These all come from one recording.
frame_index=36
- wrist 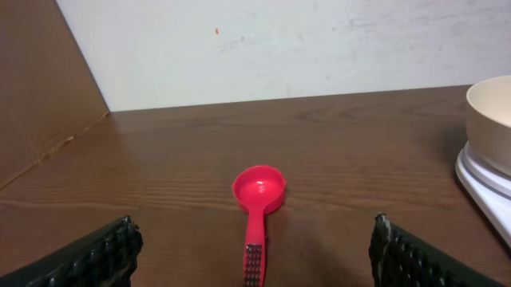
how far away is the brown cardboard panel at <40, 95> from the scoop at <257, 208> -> Roughly 0.528 m
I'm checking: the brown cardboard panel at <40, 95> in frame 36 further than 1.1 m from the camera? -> Nope
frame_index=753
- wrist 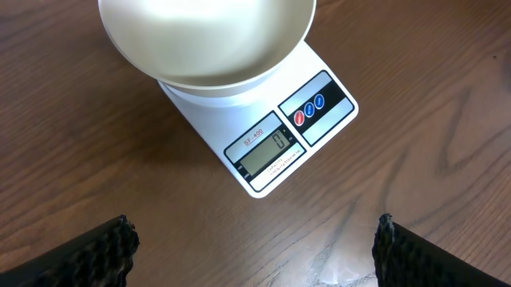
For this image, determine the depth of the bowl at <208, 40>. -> Roughly 0.256 m
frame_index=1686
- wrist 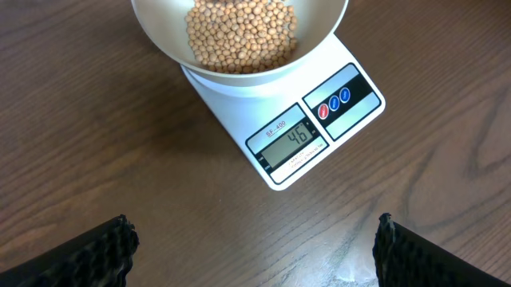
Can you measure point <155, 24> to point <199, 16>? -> Roughly 0.057 m
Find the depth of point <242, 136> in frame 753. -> Roughly 0.261 m
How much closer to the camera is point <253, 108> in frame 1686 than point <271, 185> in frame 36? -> 0.088 m
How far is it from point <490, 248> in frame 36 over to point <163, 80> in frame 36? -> Roughly 0.647 m
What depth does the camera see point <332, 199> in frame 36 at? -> Roughly 0.317 m
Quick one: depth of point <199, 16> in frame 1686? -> Roughly 0.248 m
